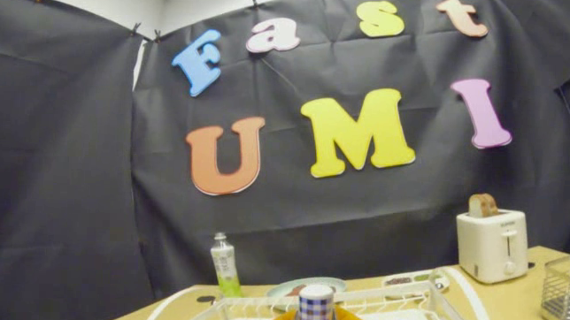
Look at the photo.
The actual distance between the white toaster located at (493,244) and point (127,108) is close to 56.8 inches.
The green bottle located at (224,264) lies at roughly 24.7 inches from the camera.
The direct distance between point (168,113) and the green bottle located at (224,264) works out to 32.2 inches.
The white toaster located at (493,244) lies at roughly 18.1 inches from the camera.
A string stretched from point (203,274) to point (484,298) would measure 35.4 inches.
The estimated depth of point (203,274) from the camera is 36.7 inches.
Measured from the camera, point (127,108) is 45.3 inches away.
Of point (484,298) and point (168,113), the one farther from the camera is point (168,113).
